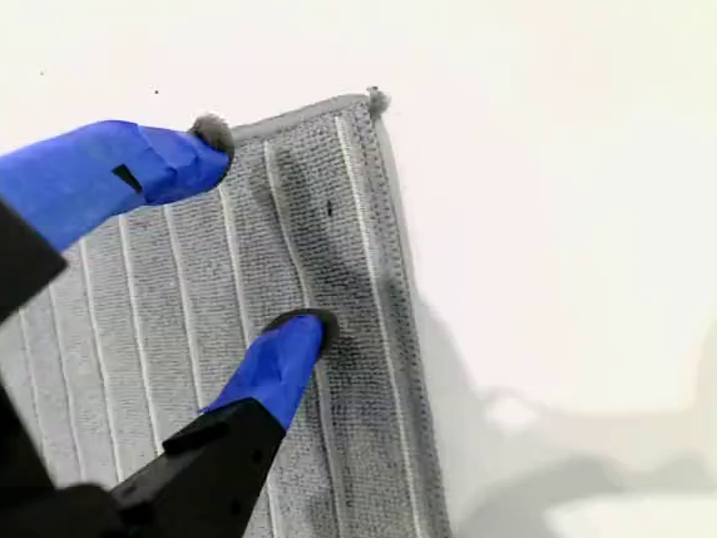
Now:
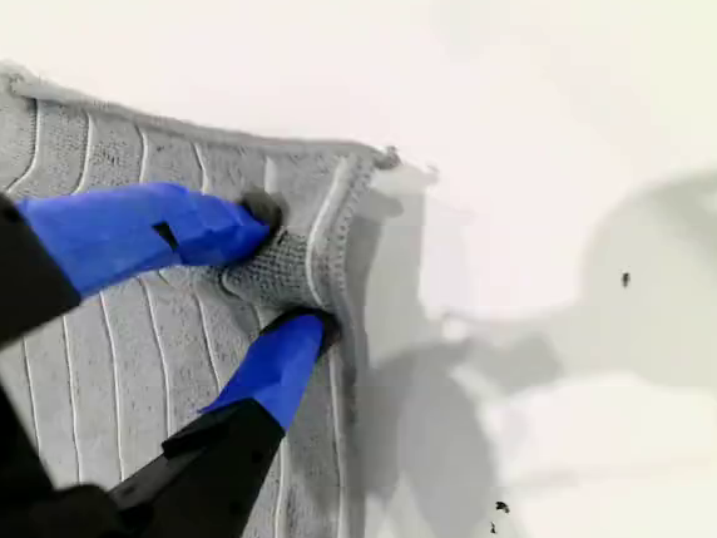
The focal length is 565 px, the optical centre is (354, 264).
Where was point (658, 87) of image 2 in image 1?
out of view
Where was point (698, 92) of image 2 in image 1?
out of view
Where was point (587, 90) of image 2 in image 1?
out of view
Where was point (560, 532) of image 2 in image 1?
out of view
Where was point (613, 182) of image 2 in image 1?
out of view
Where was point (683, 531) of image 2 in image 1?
out of view
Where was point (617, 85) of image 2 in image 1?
out of view
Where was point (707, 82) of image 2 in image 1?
out of view
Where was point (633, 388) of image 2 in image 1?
out of view
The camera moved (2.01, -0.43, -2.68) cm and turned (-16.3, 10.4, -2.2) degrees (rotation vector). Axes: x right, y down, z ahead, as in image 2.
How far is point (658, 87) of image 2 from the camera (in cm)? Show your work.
Match in image 1: out of view, so can't triangulate
Depth ≈ 11.8 cm
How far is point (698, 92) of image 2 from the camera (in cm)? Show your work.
Match in image 1: out of view, so can't triangulate
Depth ≈ 11.5 cm
